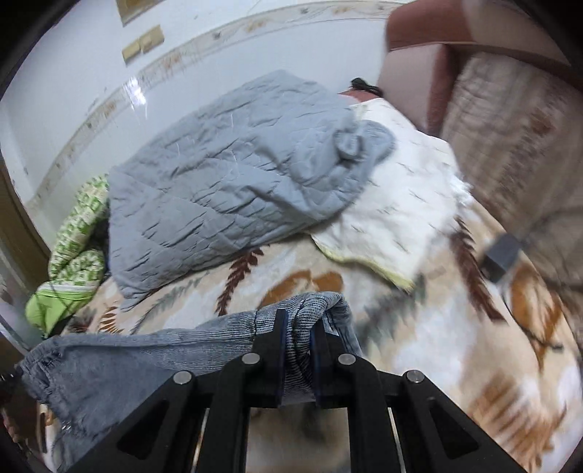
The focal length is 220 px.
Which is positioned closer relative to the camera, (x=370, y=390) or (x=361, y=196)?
(x=370, y=390)

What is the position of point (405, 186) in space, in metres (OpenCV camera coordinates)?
(0.151, -0.097, 0.271)

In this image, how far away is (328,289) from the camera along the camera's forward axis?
30.3 cm

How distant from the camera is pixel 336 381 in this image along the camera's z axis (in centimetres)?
7.1

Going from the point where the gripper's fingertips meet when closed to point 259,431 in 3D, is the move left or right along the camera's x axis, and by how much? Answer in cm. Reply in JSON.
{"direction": "left", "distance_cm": 3.8}

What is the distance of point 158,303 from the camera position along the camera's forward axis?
391mm

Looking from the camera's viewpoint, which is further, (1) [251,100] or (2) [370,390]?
(1) [251,100]

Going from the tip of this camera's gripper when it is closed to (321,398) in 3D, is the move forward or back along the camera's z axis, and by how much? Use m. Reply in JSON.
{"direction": "back", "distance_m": 0.064}

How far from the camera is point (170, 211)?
349mm

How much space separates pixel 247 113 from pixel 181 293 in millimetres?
364

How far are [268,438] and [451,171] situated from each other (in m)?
0.489

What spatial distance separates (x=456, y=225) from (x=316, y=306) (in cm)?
31.5

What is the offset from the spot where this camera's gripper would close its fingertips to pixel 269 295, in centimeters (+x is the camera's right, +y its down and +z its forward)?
(-4.0, 2.0, 19.9)

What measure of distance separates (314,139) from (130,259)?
1.345 ft

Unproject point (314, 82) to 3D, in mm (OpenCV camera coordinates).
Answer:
(43, -404, 399)

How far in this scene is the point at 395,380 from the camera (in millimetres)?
69

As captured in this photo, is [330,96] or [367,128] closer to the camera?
[367,128]

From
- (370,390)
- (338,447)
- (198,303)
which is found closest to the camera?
(370,390)

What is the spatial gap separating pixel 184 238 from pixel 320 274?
0.233 m

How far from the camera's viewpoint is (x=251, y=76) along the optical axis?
21.27 inches

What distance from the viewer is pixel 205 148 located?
1.188 feet

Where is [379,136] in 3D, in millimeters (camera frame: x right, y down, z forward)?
(125, -179, 282)

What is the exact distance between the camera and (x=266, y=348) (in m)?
0.087

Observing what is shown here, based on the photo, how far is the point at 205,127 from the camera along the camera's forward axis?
0.375 m

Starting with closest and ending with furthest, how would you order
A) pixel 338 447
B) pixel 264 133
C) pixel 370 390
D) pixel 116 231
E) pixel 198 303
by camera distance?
pixel 370 390 < pixel 338 447 < pixel 264 133 < pixel 198 303 < pixel 116 231

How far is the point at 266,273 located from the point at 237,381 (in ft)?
0.974

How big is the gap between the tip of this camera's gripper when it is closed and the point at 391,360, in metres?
0.135
